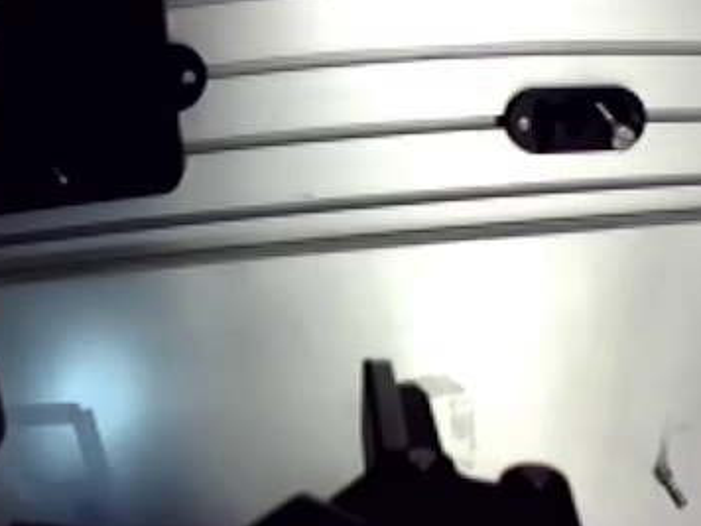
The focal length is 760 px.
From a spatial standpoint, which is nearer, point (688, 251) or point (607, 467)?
point (688, 251)

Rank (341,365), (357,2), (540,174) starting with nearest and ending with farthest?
(357,2) → (540,174) → (341,365)

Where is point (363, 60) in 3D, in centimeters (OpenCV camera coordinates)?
(0.9, -13.4, 48.8)

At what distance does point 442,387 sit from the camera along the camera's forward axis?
1.860 ft

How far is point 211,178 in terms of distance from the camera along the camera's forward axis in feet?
1.663

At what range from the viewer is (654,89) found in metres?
0.504

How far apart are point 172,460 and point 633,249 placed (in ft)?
1.293

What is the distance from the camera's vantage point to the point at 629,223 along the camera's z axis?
53.5cm

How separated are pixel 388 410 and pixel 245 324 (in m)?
0.405

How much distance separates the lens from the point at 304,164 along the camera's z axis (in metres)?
0.509

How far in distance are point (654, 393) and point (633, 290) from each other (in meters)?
0.101

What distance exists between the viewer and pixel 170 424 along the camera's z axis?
0.566 m

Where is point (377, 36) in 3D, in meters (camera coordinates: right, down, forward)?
(0.018, -0.148, 0.479)

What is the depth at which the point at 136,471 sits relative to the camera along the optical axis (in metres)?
0.581

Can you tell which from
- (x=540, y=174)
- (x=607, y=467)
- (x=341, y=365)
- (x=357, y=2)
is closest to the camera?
(x=357, y=2)

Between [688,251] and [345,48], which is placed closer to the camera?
[345,48]

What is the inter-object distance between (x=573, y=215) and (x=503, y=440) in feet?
0.620

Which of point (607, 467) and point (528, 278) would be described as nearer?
point (528, 278)

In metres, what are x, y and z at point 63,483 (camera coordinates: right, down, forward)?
(-0.239, 0.184, 0.581)

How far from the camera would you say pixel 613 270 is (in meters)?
0.544

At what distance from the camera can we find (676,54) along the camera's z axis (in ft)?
1.631

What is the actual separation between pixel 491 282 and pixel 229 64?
239mm

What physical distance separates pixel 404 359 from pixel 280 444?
12.0cm
